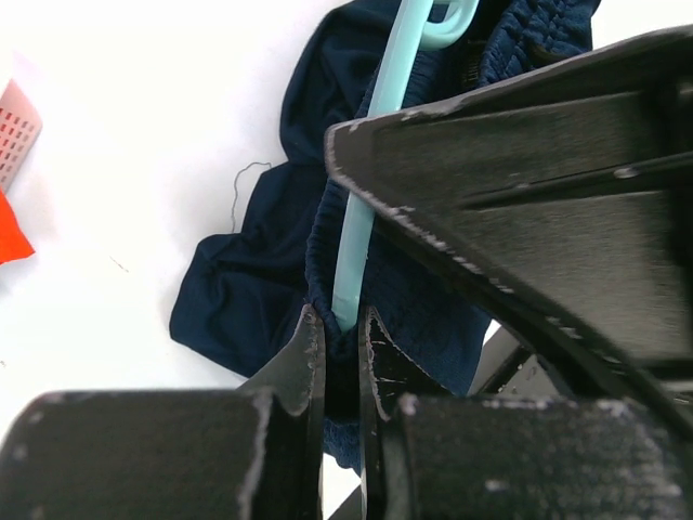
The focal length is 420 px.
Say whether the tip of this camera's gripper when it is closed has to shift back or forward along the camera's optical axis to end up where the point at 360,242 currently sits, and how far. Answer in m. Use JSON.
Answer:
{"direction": "back", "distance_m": 0.027}

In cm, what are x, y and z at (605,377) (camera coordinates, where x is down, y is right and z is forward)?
(2.4, 5.3, 8.7)

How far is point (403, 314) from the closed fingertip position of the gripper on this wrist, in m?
0.024

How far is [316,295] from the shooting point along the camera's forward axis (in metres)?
0.133

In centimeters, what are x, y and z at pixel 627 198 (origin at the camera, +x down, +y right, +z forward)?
(-1.4, 5.9, 9.0)

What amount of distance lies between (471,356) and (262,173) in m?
0.282

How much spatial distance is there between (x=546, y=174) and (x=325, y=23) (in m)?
0.381

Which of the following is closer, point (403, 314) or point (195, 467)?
point (195, 467)

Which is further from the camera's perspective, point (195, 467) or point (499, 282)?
point (499, 282)

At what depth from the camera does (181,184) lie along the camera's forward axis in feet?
1.330

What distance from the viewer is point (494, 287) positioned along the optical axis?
9.4 centimetres

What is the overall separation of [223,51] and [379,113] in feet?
1.212

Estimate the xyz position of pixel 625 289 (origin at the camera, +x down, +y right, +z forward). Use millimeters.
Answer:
(6, 58, 89)

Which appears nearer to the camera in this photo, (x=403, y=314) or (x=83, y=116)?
(x=403, y=314)

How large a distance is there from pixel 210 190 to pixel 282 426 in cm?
39.9

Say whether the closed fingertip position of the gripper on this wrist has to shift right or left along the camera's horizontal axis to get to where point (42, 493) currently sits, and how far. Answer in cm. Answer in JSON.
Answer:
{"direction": "left", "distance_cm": 2.0}

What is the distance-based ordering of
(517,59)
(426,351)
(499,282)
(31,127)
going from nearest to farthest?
(499,282) < (517,59) < (426,351) < (31,127)

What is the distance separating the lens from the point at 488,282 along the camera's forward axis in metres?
0.093

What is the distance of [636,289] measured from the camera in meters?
0.088

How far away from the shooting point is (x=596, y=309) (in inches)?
3.51

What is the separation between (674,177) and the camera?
0.285 ft

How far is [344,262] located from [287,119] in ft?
1.003

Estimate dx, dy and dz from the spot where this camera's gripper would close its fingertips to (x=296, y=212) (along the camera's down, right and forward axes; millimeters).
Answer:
(-66, -50, 254)

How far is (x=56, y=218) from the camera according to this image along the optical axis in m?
0.398

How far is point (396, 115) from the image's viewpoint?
0.102 meters

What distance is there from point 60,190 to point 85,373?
17.5cm

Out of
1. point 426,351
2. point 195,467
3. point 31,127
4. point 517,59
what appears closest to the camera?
point 195,467
